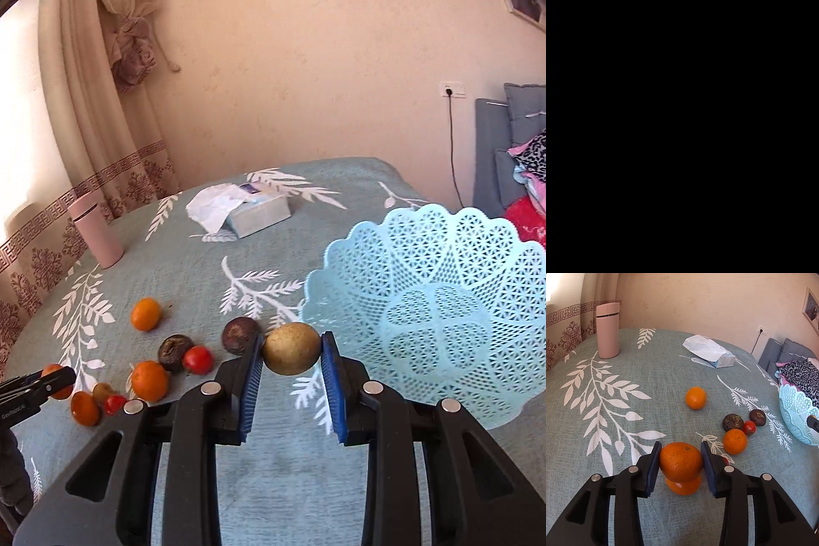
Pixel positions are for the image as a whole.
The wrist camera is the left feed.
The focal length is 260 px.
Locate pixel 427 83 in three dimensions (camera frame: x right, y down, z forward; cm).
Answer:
(76.4, -97.5, 87.3)

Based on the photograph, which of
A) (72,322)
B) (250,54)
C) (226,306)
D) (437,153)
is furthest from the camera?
(437,153)

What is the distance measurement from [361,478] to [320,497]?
0.099 feet

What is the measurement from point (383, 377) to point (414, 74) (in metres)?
1.411

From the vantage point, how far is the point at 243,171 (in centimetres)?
123.8

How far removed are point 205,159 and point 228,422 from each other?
52.31 inches

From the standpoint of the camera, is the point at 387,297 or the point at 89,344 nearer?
the point at 387,297

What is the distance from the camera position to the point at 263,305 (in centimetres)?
27.8

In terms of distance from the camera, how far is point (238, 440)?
0.065 metres

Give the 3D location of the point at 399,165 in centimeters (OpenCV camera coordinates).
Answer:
(66.0, -57.6, 117.5)

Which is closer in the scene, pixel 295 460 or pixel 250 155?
pixel 295 460

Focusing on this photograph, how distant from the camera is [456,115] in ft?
3.100

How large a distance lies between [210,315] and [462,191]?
1.629 m

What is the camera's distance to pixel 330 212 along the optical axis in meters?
0.392

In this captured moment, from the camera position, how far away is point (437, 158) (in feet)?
3.674

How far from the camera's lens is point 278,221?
40.8cm

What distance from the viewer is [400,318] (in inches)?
8.22
